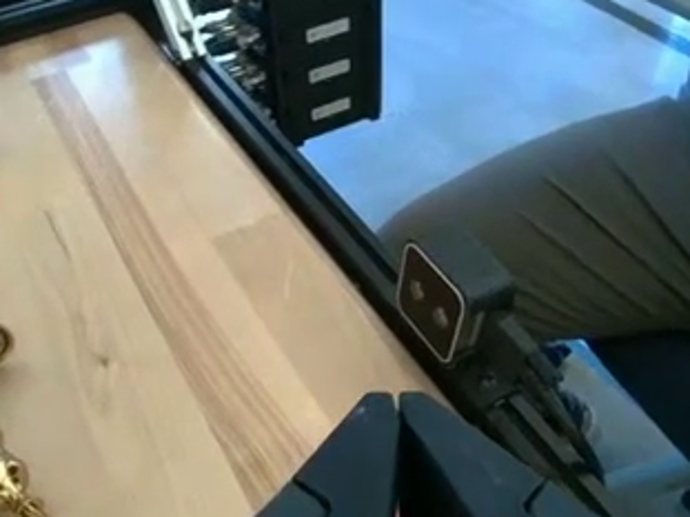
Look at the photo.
### depth of the spot at pixel [628, 229]
Answer in centimeters. Return JSON.
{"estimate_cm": 55.4}

### How far apart, point to point, are the spot at pixel [56, 274] and the spot at pixel [125, 307] in centimeters? Return JSON.
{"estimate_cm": 5.0}

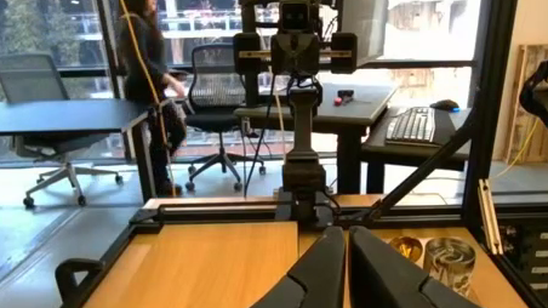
### depth of the spot at pixel [457, 108]
Answer in centimeters. Return JSON.
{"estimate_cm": 147.1}

### How far apart, point to point, are the spot at pixel [297, 64] and the spot at pixel [422, 68] in centimeters? Return JSON.
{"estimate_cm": 304.5}

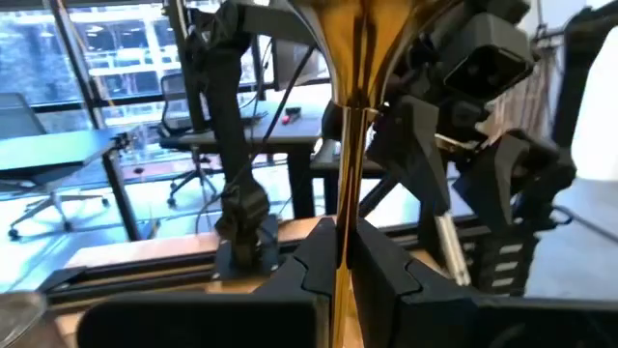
### depth of the spot at pixel [389, 277]
Answer in centimeters. Return JSON.
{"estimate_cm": 6.5}

### How far apart, point to point, are the spot at pixel [493, 162] and the spot at pixel [404, 221] in centimeters? Return JSON.
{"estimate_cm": 50.2}

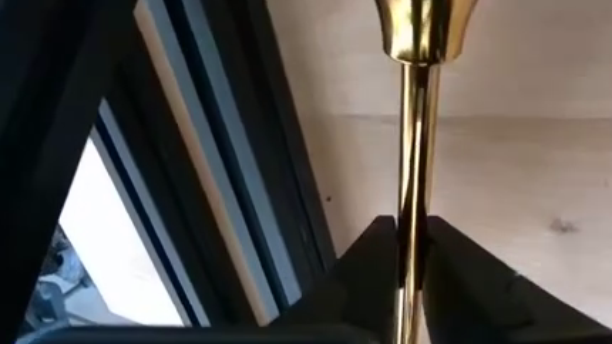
### depth of the spot at pixel [373, 223]
Answer in centimeters. Return JSON.
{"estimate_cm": 9.8}

### How far apart, point to point, are the spot at pixel [373, 223] and the spot at pixel [26, 171] in centimeters? Return JSON.
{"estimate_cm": 6.3}

